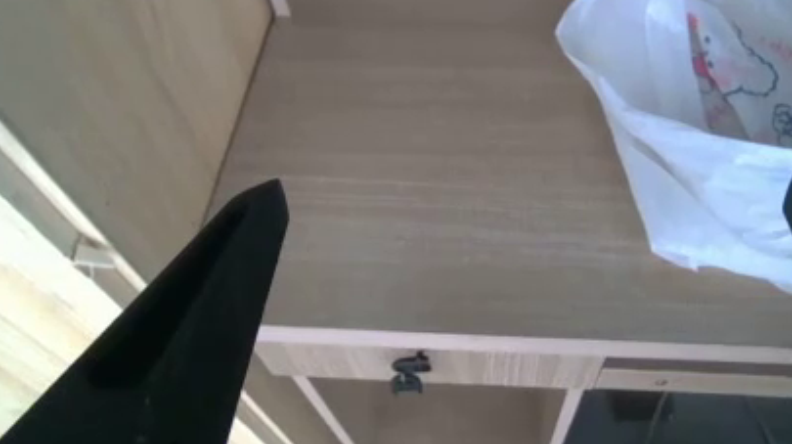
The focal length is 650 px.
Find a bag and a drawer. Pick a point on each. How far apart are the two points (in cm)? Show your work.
Bag: pixel (714, 34), depth ≈ 58.2 cm
Drawer: pixel (292, 358), depth ≈ 52.3 cm
Offset across the image ≈ 45.7 cm
Depth offset = 58.2 - 52.3 = 5.9 cm
Straight-line distance = √(offset across the image² + depth offset²) = √(45.7² + 5.9²) = 46.1 cm
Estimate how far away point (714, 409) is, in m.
1.098
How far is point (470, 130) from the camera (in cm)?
54.1
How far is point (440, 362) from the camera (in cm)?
50.1
